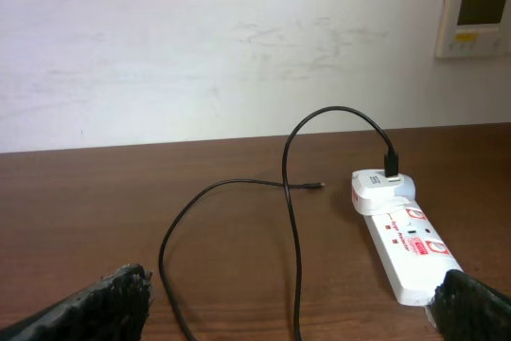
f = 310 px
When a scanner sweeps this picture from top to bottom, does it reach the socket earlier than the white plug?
No
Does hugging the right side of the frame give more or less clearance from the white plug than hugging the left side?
Less
